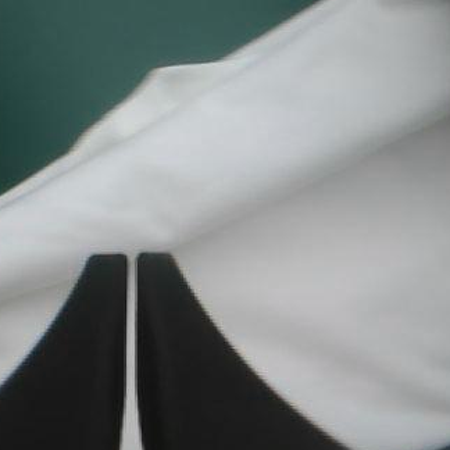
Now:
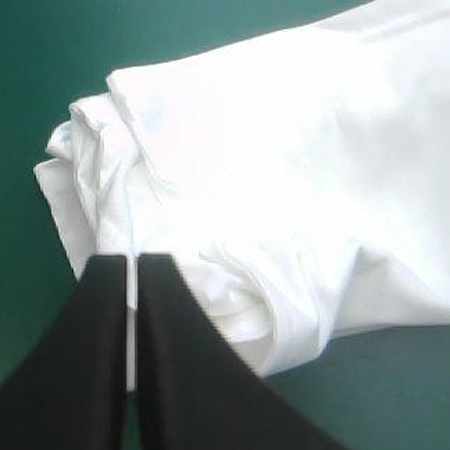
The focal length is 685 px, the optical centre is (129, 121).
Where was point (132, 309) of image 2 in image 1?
moved
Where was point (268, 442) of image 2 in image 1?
on the gripper
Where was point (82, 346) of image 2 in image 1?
on the gripper
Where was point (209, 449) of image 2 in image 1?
on the gripper
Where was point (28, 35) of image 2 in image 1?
out of view
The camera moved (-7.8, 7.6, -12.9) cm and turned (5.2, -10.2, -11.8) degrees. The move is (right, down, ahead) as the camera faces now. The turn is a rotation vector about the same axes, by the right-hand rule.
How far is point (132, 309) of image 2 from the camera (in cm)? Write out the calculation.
Same point in image 1: it moved, so can't triangulate
Depth ≈ 11.1 cm
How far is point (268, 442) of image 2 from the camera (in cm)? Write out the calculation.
Same point in image 1: it moves with the camera, so can't triangulate
Depth ≈ 6.5 cm
